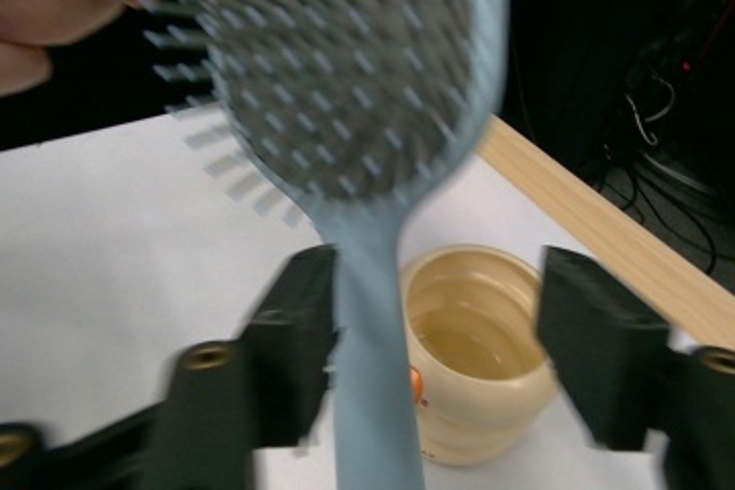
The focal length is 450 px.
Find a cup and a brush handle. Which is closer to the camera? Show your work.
Cup: pixel (495, 286), depth ≈ 26.2 cm
Brush handle: pixel (374, 409), depth ≈ 12.9 cm
Compare the depths: 12.9 < 26.2
Closer: brush handle
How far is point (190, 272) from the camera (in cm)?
34.6
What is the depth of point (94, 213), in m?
0.377
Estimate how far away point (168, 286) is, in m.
0.335
